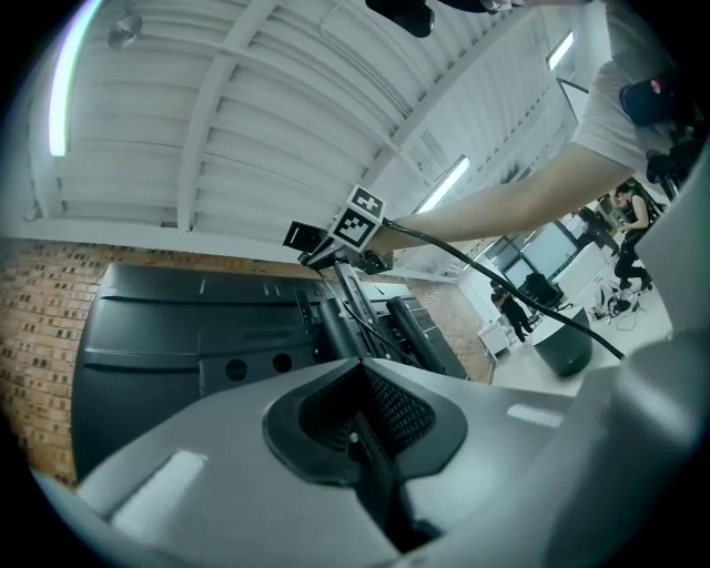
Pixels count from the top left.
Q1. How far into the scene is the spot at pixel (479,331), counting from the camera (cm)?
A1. About 317.5 cm.

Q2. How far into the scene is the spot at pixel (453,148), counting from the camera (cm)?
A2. About 145.1 cm.

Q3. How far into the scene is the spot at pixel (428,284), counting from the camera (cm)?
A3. About 320.6 cm.

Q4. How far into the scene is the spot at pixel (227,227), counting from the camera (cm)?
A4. About 128.8 cm.

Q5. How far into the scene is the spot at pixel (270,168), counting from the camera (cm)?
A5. About 109.5 cm.

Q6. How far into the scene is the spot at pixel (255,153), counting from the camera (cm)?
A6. About 96.2 cm.

